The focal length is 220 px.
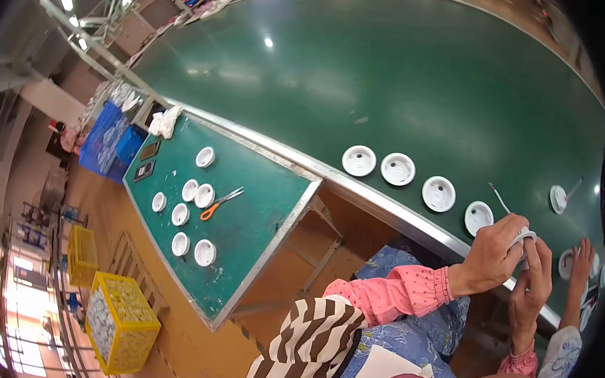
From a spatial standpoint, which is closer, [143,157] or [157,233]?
[157,233]

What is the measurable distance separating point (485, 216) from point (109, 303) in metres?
1.97

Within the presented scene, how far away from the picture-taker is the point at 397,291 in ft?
0.95

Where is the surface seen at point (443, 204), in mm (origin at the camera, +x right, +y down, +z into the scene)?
(296, 30, 388)

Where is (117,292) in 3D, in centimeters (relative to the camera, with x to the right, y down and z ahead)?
(-144.2, 81.6, 111.7)

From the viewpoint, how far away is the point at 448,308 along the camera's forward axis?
40.7cm

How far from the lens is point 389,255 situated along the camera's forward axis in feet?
1.83

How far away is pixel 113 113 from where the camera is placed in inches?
63.49

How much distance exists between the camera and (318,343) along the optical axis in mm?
186

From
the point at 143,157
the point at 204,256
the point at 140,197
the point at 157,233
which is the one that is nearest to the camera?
the point at 204,256

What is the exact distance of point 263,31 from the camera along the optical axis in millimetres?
5126

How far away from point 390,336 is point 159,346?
2090 mm

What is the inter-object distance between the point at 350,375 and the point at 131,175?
116.1 centimetres

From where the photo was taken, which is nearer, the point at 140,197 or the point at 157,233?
the point at 157,233

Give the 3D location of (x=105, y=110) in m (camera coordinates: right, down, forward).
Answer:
(-2.263, -0.968, 1.654)

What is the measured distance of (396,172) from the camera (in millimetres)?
445

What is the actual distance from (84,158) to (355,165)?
8.576 feet

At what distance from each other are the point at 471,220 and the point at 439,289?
0.20 meters

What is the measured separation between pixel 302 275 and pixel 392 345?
0.93 metres

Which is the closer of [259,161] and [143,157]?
[259,161]

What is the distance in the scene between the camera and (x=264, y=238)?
0.51 meters

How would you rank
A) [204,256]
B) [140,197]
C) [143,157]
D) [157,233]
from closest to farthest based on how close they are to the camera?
1. [204,256]
2. [157,233]
3. [140,197]
4. [143,157]

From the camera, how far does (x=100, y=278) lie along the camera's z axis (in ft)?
3.37
